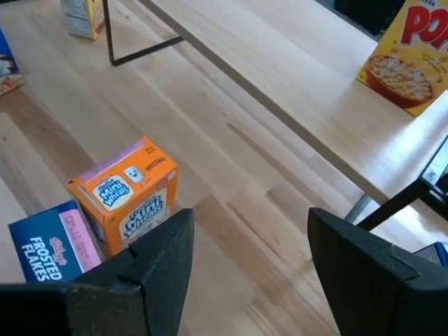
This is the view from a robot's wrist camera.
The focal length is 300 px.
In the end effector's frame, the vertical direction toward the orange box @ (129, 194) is down.
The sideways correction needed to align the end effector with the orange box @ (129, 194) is 3.2 inches to the left.
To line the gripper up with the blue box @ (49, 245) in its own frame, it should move 4.7 inches to the left and 2.1 inches down.
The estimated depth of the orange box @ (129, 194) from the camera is 8.5 inches.
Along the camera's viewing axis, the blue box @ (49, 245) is 7.3 inches out.
